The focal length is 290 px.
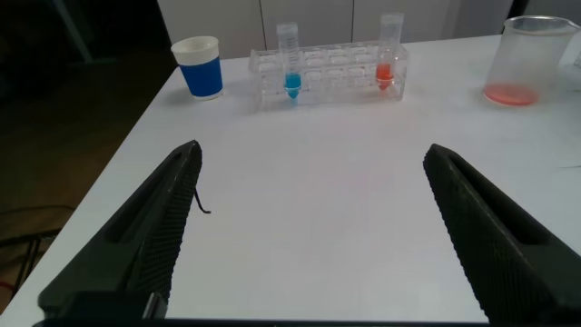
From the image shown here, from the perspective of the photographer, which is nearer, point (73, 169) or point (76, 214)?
point (76, 214)

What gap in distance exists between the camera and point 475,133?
0.387 m

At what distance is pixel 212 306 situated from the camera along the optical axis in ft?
0.809

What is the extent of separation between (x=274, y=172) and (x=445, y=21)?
3.380 feet

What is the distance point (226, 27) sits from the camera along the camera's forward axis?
1.253 m

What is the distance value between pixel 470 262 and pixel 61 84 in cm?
329.2

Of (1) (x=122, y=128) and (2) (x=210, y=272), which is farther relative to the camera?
(1) (x=122, y=128)

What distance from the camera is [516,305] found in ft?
0.222

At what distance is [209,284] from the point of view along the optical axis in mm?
261

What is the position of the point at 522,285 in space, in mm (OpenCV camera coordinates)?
(54, 28, 66)

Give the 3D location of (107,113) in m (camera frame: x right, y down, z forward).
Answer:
(-1.287, -0.350, 2.109)

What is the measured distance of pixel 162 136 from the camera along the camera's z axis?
447mm

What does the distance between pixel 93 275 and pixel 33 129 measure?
8.697 feet

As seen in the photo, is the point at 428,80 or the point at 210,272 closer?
the point at 210,272

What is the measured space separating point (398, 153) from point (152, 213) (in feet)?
1.117

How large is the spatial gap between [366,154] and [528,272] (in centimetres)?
31.6

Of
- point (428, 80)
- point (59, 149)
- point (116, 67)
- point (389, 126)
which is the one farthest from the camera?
point (116, 67)

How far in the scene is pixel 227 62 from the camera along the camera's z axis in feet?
2.141

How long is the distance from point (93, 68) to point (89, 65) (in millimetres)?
125

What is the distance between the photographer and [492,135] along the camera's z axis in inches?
14.98

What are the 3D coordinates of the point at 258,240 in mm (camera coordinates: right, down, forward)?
(-27, 77, 292)

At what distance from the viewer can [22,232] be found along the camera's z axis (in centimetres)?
134.8

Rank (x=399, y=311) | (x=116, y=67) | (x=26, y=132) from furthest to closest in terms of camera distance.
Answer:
(x=116, y=67), (x=26, y=132), (x=399, y=311)
